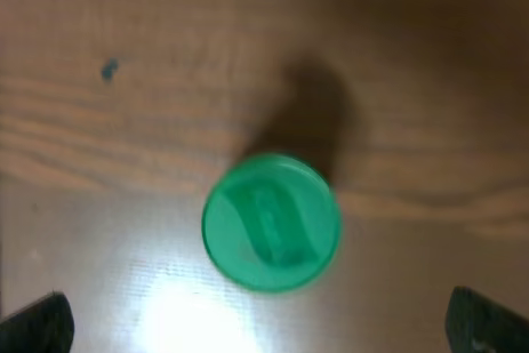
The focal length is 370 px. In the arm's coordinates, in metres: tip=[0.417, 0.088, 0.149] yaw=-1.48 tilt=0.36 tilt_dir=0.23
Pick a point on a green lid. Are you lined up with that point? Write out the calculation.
Green lid: at (272, 211)
Where the gripper would land: (261, 249)
Gap right in the picture: about 0.005 m
Gap up in the picture: about 0.019 m
Picture right, in the arm's axes = (cos(yaw), sin(yaw)) = (cos(-1.48), sin(-1.48)) = (0.091, -0.996)
Picture up, in the arm's axes = (-sin(yaw), cos(yaw)) = (0.996, 0.091)
Move = gap right * picture right + gap up * picture up = 0.005 * (0.091, -0.996) + 0.019 * (0.996, 0.091) = (0.019, -0.003) m
New position = tip + move = (0.417, 0.088) + (0.019, -0.003) = (0.436, 0.085) m
Length of the move = sqrt(0.019^2 + (-0.003)^2) = 0.019 m
Lined up (within 0.02 m)? 0.019 < 0.02, so yes
